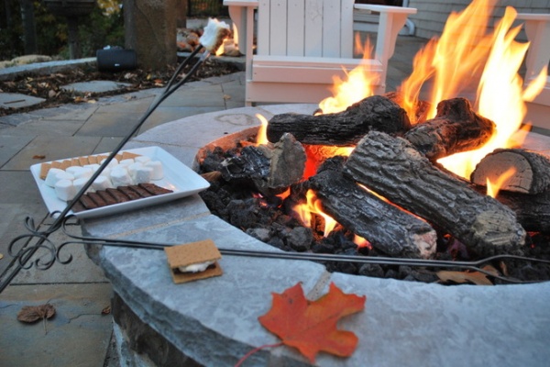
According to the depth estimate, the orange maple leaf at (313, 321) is 909 millimetres from the camera.
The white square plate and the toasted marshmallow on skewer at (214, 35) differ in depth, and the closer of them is the toasted marshmallow on skewer.
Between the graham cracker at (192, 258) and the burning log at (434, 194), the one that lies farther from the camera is the burning log.
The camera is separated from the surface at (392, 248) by 1123 millimetres.
